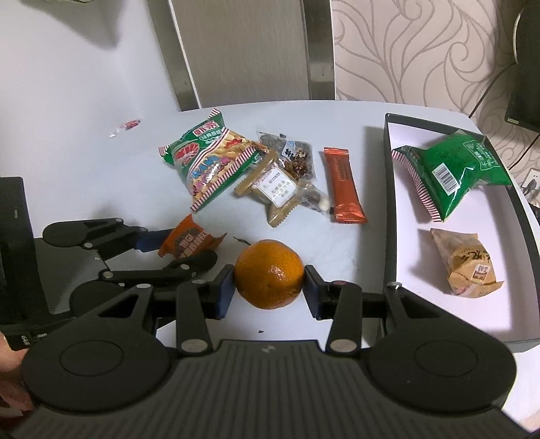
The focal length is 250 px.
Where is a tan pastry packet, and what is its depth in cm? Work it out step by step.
Position in the image: (276, 188)
Endpoints: (252, 169), (294, 207)
Apparent size = √((294 - 252)² + (207 - 169)²) = 57 px
Physical size ≈ 5.7 cm
Depth = focal length · physical size / apparent size = 250 · 5.7 / 57 = 25.0 cm
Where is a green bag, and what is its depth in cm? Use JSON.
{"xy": [445, 171], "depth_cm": 20.7}
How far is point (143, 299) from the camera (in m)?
0.076
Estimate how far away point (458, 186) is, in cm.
19.7
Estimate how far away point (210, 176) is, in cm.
26.6
